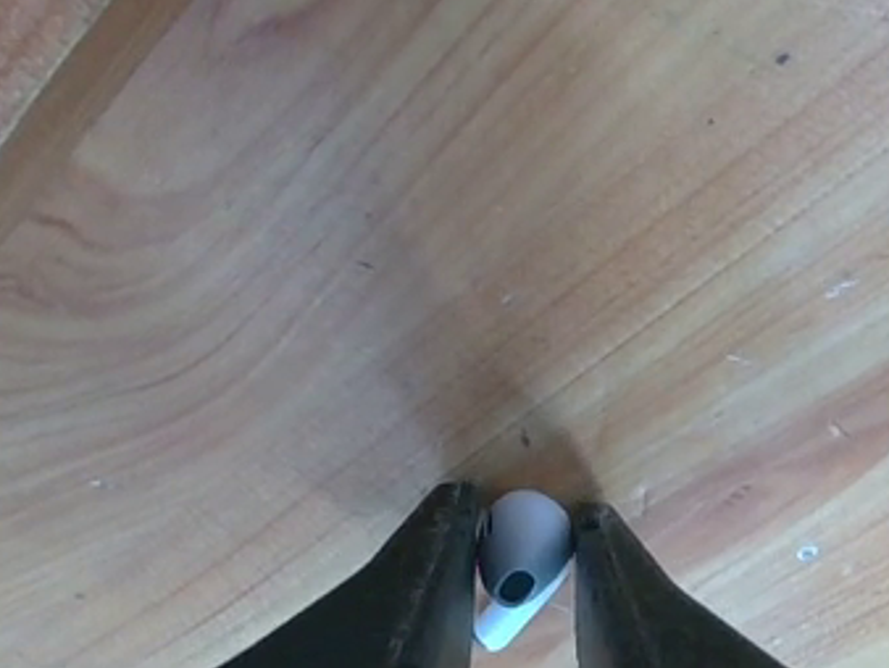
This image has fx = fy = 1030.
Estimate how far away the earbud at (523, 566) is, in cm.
15.6
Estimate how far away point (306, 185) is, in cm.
12.2
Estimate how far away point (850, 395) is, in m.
0.14
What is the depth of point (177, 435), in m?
0.14
